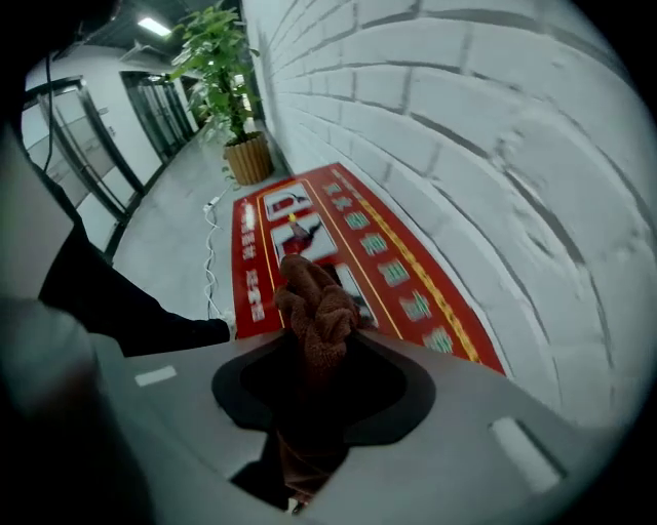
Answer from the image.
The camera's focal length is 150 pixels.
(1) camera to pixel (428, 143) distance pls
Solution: I'd estimate 12.8 centimetres.
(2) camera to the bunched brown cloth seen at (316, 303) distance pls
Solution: I'd estimate 10.2 centimetres.
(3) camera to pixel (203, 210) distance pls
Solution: I'd estimate 110.6 centimetres.
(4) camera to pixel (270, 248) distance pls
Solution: I'd estimate 15.5 centimetres.
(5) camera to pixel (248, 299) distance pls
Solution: I'd estimate 12.8 centimetres.
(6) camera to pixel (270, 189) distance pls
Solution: I'd estimate 21.5 centimetres.
